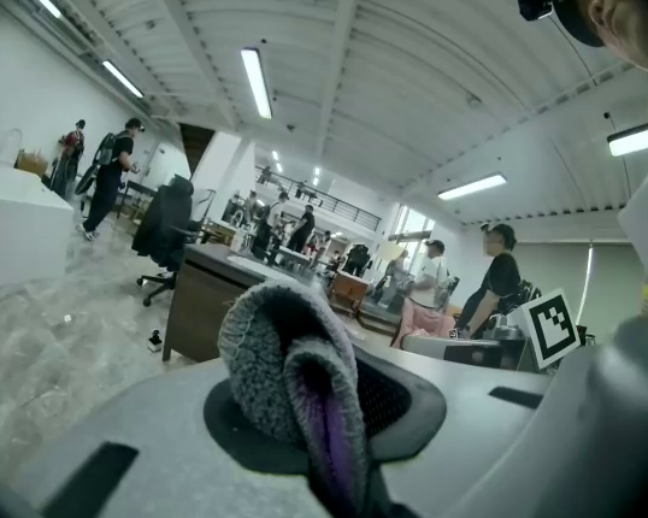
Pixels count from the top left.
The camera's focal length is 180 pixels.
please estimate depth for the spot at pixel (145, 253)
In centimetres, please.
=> The range from the camera to the spot at pixel (145, 253) is 121.9cm.
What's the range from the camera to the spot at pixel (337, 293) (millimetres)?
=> The camera sees the spot at pixel (337, 293) at a depth of 3562mm.
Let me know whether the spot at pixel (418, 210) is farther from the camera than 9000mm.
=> No
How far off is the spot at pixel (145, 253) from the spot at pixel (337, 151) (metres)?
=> The real-world distance between the spot at pixel (337, 151) and the spot at pixel (145, 253) is approximately 3.470m.
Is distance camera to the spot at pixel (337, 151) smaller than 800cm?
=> Yes
